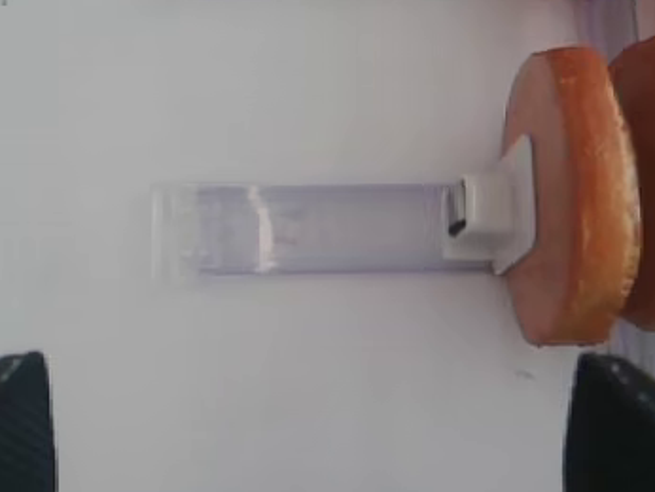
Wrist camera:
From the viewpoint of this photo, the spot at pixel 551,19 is 14.3 in away.
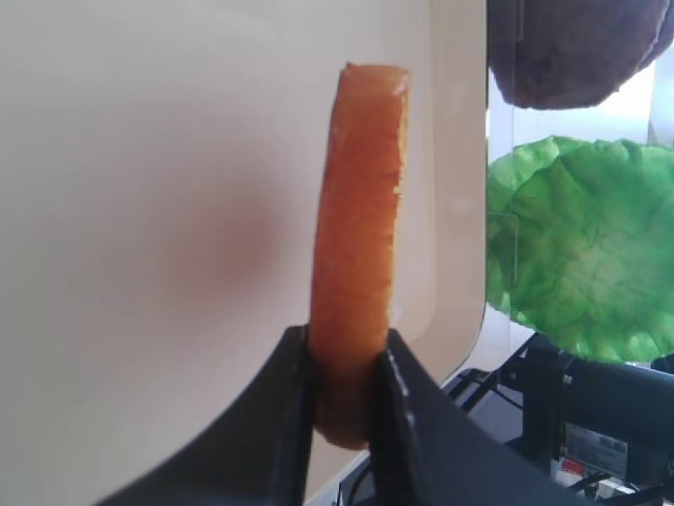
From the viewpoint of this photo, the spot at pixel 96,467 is 5.9 in away.
